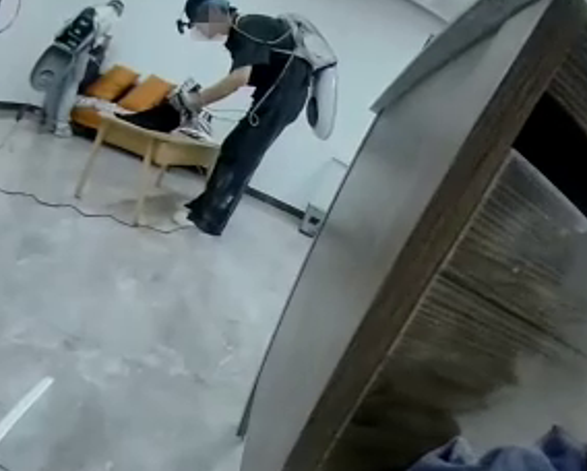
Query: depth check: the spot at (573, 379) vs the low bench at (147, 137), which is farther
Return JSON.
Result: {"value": "low bench at (147, 137)"}
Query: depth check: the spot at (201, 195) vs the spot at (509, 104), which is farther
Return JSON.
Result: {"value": "spot at (201, 195)"}
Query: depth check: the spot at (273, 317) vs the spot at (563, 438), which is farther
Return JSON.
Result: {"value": "spot at (273, 317)"}
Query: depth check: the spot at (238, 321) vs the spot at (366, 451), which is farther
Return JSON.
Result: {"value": "spot at (238, 321)"}
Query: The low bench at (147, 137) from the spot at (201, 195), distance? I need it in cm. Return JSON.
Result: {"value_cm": 48.9}
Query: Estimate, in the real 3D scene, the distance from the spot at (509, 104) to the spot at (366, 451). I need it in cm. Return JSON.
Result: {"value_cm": 19.0}
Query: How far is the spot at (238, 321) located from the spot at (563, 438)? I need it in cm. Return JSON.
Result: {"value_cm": 114.4}
